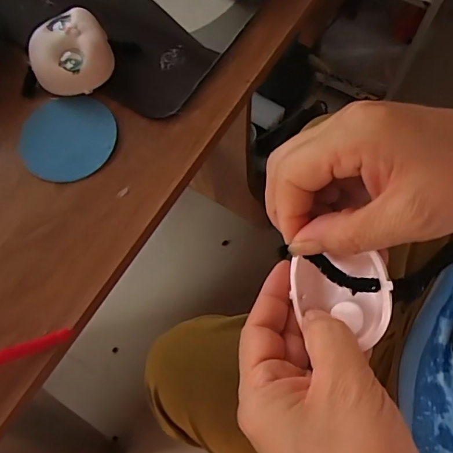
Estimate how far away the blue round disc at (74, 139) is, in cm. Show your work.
Endpoints: (20, 137), (117, 137)
True size ≈ 5.8 cm
Size in pixels = 117 - 20 = 97 px
Focal length ≈ 430 px
Distance = focal length × true size / size in pixels = 430 × 5.8 / 97 = 25.7 cm
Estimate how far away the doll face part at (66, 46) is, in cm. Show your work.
Endpoints: (71, 8), (71, 96)
True size ≈ 5.4 cm
Size in pixels = 96 - 8 = 88 px
Distance = focal length × true size / size in pixels = 430 × 5.4 / 88 = 26.4 cm
